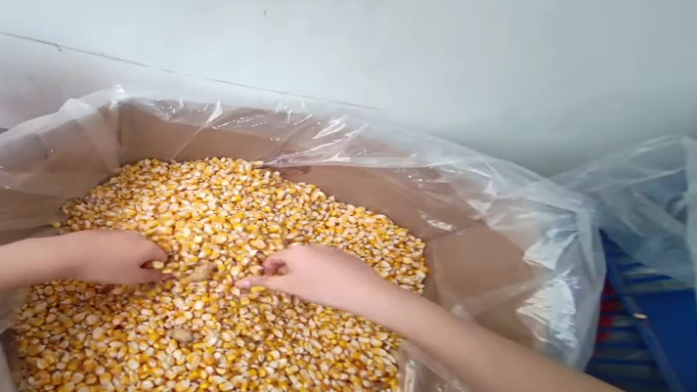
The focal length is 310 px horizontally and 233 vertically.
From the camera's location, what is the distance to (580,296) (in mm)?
295

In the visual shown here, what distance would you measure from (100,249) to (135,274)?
0.043 m

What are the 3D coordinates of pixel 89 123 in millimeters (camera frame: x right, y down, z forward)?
(-212, -95, 223)

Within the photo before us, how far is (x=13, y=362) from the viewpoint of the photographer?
13.7 cm

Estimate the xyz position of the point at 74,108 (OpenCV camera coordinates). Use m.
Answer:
(-0.210, -0.106, 0.205)

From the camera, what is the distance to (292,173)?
0.423 meters

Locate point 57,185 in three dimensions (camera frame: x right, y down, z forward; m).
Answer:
(-0.267, -0.025, 0.227)

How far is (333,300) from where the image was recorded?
242 mm

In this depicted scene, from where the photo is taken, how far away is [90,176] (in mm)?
266

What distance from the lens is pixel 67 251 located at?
153mm

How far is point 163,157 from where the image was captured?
1.093 feet

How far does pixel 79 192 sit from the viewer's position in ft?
0.878

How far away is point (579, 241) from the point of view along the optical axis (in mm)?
322
